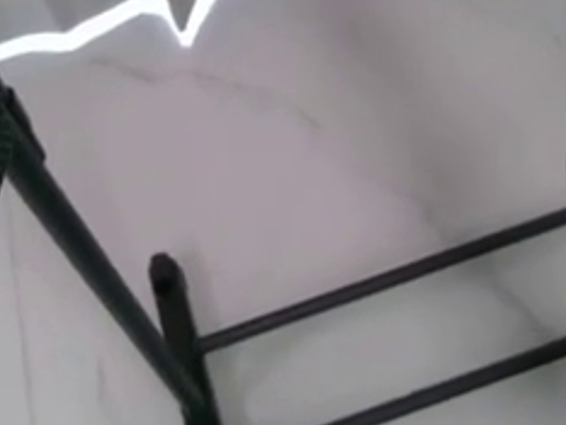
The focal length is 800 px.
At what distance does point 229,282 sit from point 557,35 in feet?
1.868

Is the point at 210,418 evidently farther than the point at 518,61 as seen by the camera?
No

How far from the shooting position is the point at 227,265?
38.53 inches

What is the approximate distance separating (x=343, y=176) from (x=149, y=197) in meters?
0.259

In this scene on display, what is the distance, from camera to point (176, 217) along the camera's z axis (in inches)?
40.48

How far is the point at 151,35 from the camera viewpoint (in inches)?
48.04

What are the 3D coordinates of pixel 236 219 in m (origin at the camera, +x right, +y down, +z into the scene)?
(-0.059, 0.009, 1.012)

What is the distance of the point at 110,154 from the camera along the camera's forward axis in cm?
110.4

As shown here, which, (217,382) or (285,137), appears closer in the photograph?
(217,382)

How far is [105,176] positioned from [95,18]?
30.6 cm

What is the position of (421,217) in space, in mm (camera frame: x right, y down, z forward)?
(168, 5, 975)

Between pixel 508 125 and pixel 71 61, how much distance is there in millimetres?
660

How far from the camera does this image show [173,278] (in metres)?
0.941

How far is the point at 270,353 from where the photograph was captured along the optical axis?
90.7cm

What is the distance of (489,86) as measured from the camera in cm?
106.9

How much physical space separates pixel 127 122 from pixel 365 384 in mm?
513

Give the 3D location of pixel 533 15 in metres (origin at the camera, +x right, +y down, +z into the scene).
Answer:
(0.358, -0.282, 1.127)

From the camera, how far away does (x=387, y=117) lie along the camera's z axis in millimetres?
1065

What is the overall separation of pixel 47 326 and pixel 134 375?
0.136 metres

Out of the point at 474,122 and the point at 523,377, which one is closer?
the point at 523,377

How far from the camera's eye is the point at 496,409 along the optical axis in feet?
2.759
